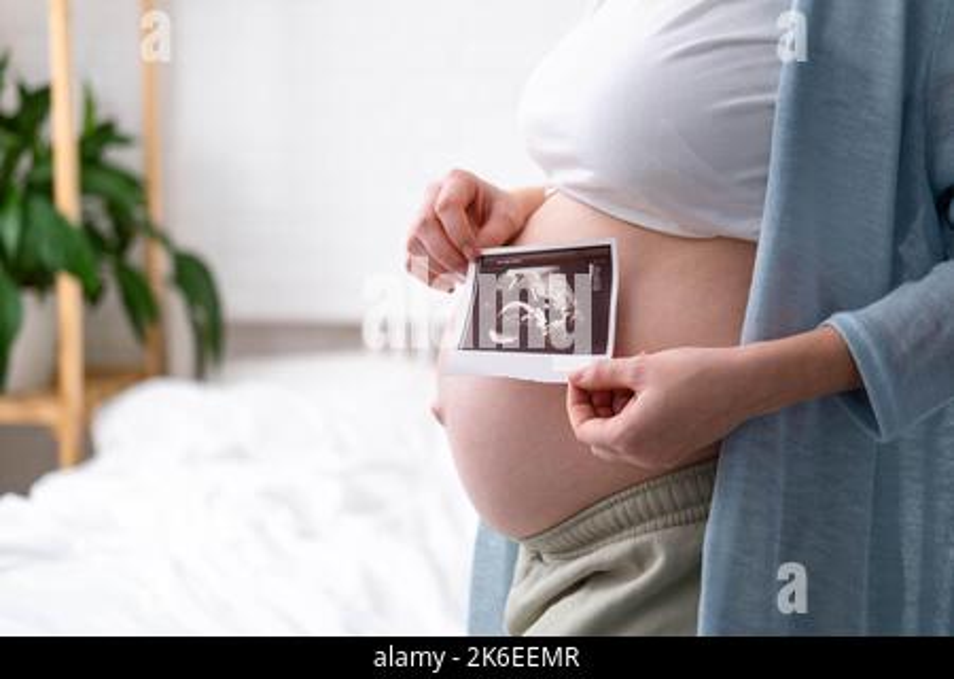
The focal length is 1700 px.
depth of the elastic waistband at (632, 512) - 108.4 centimeters.
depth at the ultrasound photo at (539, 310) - 110.1 centimeters.
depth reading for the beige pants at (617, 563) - 108.9 centimeters.
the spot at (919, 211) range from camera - 106.4 centimeters.
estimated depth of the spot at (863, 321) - 99.3 centimeters.
